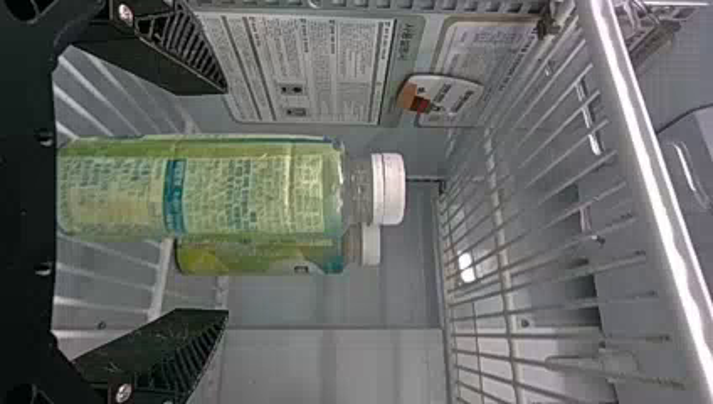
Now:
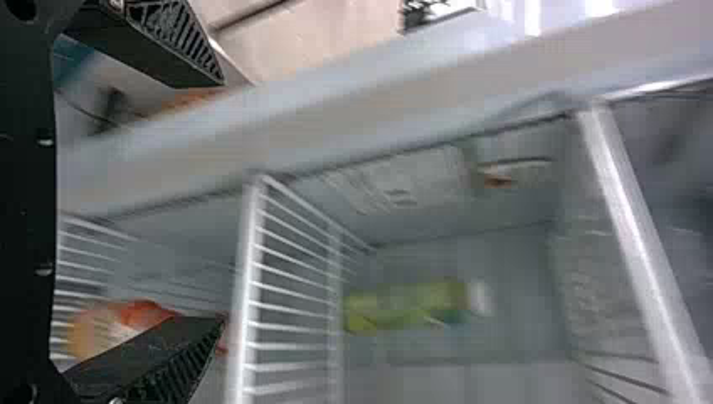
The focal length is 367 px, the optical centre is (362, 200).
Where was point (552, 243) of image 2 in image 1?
[440, 204]
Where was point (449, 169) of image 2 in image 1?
[372, 64]
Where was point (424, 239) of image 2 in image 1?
hidden
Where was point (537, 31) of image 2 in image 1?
out of view
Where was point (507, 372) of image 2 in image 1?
[370, 339]
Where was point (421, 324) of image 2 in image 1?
[291, 267]
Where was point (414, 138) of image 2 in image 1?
out of view
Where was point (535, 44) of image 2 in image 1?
out of view
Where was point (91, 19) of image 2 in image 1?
on the gripper
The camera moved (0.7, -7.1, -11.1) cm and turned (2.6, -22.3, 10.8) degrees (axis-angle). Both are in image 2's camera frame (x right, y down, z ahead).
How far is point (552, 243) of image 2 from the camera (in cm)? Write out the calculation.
Same point in image 1: (440, 204)
Lens distortion: small
With the camera's turn undone = (440, 204) rotated by (-2.6, 22.3, -10.8) degrees = (612, 190)
Disparity in x = 612 − 552 = 60 px
Pixels from centre = 612 − 362 = 250 px
Depth = (focal length × move right − pixels from centre × move ahead) / disparity = (367 × 0.7 − 250 × (-11.1)) / 60 = (256.9 − (-2775)) / 60 = 3031.9 / 60 = 50.5 cm
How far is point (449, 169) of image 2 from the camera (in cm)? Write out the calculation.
Same point in image 1: (372, 64)
Lens distortion: small
With the camera's turn undone = (372, 64) rotated by (-2.6, 22.3, -10.8) degrees = (495, 60)
Disparity in y = 60 − 169 = -109 px
Pixels from centre = 60 − 200 = -140 px
Depth = (focal length × move down − pixels from centre × move ahead) / disparity = (367 × (-7.1) − (-140) × (-11.1)) / (-109) = (-2605.7 − 1554) / (-109) = -4159.7 / (-109) = 38.2 cm
